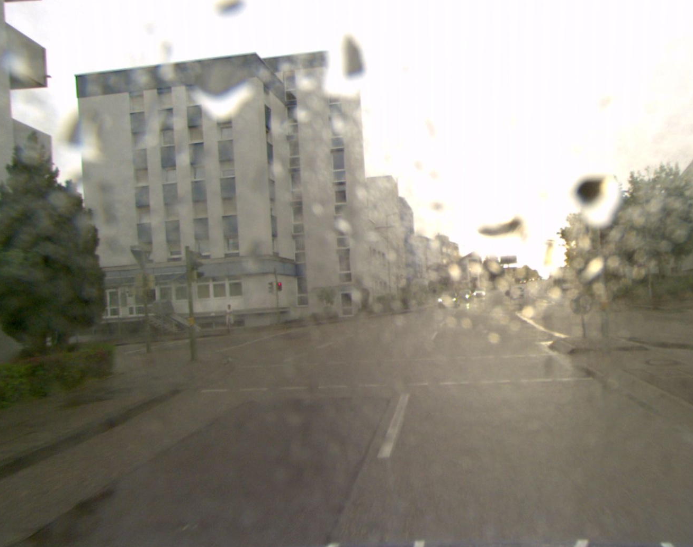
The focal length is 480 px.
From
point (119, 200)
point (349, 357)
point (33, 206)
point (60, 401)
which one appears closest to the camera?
point (60, 401)

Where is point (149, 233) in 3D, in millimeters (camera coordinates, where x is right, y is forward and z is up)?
(-14121, 38813, 2826)

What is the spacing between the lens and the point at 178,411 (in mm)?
8079

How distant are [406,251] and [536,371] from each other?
182 feet

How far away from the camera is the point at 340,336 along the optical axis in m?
20.6

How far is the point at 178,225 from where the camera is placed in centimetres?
3829

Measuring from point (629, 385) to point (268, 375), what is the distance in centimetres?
745

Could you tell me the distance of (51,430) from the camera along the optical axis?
691 centimetres

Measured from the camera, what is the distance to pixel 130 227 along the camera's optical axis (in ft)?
132

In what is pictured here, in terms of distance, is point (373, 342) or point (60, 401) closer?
point (60, 401)

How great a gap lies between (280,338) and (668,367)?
1749 centimetres

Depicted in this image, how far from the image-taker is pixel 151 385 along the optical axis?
1072 centimetres

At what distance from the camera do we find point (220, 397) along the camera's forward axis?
353 inches

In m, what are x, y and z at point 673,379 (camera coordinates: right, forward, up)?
(5.34, 7.04, -1.72)

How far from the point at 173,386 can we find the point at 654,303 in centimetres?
3348

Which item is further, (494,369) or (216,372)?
(216,372)

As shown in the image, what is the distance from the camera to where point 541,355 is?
37.7 ft

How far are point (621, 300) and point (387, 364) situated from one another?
35.0 metres

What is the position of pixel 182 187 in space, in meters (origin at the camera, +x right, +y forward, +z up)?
(-11.55, 38.24, 6.23)

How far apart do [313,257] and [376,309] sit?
6.92m

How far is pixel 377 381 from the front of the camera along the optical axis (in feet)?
30.9

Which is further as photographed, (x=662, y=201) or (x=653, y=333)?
(x=662, y=201)

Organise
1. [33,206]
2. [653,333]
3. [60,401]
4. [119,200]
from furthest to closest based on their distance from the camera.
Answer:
[119,200], [653,333], [33,206], [60,401]
